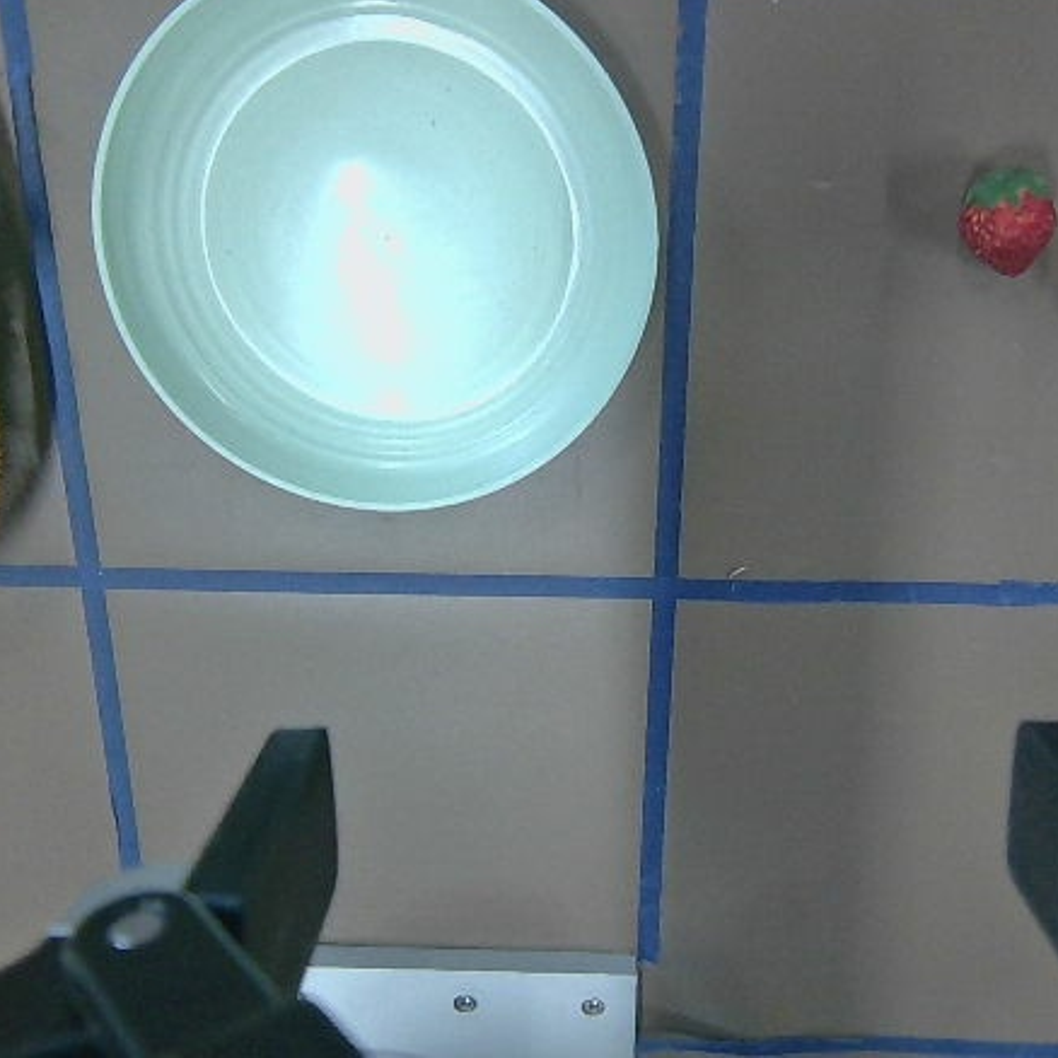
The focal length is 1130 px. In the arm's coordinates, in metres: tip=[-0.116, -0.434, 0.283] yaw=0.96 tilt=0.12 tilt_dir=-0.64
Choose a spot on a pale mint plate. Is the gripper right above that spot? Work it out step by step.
Pale mint plate: at (373, 201)
Where the gripper would land: (637, 347)
Offset right in the image ≈ -0.096 m
Offset up in the image ≈ 0.051 m
Image right, in the arm's axes = (cos(yaw), sin(yaw)) = (cos(0.96), sin(0.96)) = (0.574, 0.819)
Image up, in the arm's axes = (-sin(yaw), cos(yaw)) = (-0.819, 0.574)
Move = offset right * image right + offset up * image up = -0.096 * (0.574, 0.819) + 0.051 * (-0.819, 0.574) = (-0.097, -0.049) m
New position = tip + move = (-0.116, -0.434) + (-0.097, -0.049) = (-0.213, -0.483) m
Length of the move = sqrt((-0.097)^2 + (-0.049)^2) = 0.109 m
Lined up (within 0.02 m)? 0.109 >= 0.02, so no
